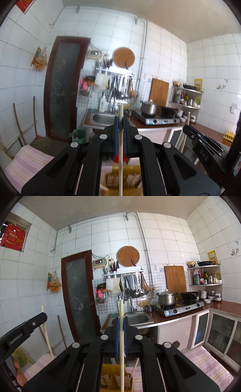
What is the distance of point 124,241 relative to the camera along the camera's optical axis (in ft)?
4.590

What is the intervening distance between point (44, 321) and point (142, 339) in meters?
0.163

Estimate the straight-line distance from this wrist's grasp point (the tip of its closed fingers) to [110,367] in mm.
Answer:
230

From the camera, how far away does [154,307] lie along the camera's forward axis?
1.334 metres

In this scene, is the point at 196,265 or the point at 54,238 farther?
the point at 54,238

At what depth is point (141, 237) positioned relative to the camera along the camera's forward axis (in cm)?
138.5

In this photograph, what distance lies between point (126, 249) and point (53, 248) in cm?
152.6

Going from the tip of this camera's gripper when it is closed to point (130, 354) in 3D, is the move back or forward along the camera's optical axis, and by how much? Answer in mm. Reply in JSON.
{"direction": "back", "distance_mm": 66}

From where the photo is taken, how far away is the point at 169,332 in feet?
3.051

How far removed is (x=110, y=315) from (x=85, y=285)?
0.649m

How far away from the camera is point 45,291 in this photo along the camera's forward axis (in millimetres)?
1248

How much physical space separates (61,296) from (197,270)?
2.581 metres

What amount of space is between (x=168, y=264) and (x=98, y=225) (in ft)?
4.861

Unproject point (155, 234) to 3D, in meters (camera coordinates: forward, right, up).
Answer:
(1.375, 0.647, 1.121)

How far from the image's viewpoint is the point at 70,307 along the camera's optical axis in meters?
1.521

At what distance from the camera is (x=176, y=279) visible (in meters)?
1.397

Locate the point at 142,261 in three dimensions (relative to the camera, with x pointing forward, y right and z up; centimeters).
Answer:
(141.4, 35.0, 54.8)

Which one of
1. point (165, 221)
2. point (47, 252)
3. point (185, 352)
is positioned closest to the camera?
point (185, 352)

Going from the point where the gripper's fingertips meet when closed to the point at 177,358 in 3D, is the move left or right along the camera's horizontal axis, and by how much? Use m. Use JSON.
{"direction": "right", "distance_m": 0.041}

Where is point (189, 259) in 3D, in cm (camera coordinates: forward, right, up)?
(138.9, 138.2, 71.5)

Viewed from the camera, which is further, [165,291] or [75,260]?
[75,260]

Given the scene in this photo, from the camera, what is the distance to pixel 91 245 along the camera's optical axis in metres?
1.416

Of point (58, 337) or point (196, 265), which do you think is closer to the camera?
point (196, 265)

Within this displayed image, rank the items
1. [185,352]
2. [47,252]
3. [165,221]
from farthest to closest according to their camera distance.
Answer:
1. [165,221]
2. [47,252]
3. [185,352]

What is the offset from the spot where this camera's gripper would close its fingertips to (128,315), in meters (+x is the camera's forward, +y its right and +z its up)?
(1.185, 0.114, -0.256)

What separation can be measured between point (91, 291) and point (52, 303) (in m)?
0.851

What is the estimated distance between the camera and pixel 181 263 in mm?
1400
